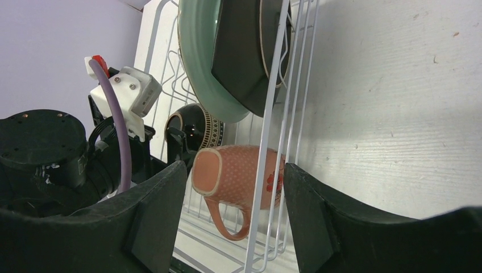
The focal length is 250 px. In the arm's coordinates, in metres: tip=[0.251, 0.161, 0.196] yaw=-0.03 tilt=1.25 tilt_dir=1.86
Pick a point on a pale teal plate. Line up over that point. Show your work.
Pale teal plate: pixel (191, 24)
Going straight down, the gripper lands at: (350, 182)
Offset right in the image ≈ -0.060 m
Offset up in the image ≈ 0.136 m
Image right, in the arm's axes = (cos(yaw), sin(yaw)) = (cos(-0.03), sin(-0.03)) = (1.000, -0.030)
Image up, in the arm's axes = (-sin(yaw), cos(yaw)) = (0.030, 1.000)
Move = offset right × image right + offset up × image up = -0.060 × (1.000, -0.030) + 0.136 × (0.030, 1.000) = (-0.056, 0.138) m
New position = tip + move = (0.251, 0.161) + (-0.056, 0.138) = (0.195, 0.299) m
Length of the move = √((-0.056)² + 0.138²) = 0.149 m
Lined up to begin with (within 0.02 m)? 0.149 ≥ 0.02, so no
